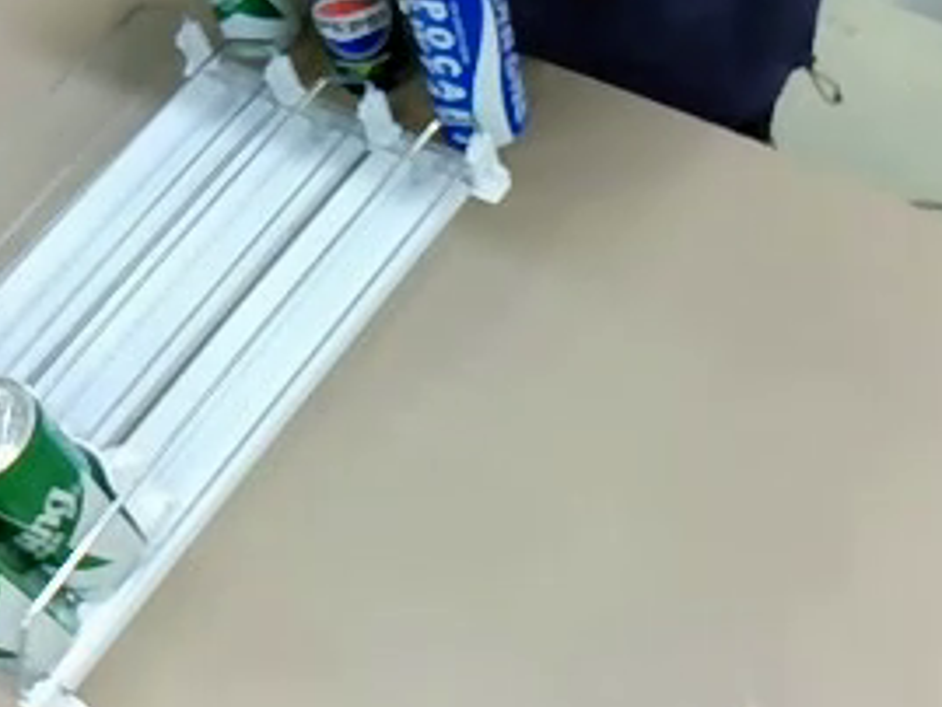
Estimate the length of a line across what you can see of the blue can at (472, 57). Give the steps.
Real span ≈ 4.9 cm
Edge pixels: (426, 73), (513, 45)
Span in the image = √((513 - 426)² + (73 - 45)²) = 91 px
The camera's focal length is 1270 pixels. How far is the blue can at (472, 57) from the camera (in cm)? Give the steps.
Depth = focal length × real span / span in the image = 1270 × 4.9 / 91 = 68.4 cm
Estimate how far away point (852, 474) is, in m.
0.570
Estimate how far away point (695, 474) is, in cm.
58.6
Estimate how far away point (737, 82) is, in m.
0.879
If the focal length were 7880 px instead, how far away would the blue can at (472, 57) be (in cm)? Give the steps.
Depth = focal length × real span / span in the image = 7880 × 4.9 / 91 = 424.3 cm
